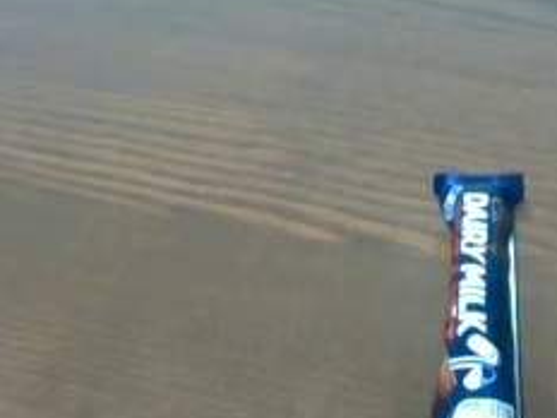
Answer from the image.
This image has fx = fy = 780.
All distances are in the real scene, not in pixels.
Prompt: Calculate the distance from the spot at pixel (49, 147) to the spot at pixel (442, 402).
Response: About 23.9cm

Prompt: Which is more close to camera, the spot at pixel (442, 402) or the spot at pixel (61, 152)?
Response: The spot at pixel (442, 402)

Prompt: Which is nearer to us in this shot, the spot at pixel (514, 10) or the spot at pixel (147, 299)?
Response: The spot at pixel (147, 299)

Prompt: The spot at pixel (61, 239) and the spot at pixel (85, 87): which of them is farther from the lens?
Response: The spot at pixel (85, 87)

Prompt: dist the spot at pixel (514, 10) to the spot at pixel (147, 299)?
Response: About 29.6cm

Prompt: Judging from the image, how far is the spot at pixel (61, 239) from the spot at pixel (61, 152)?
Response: About 6.1cm

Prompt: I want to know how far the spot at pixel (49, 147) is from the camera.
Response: About 40.0cm

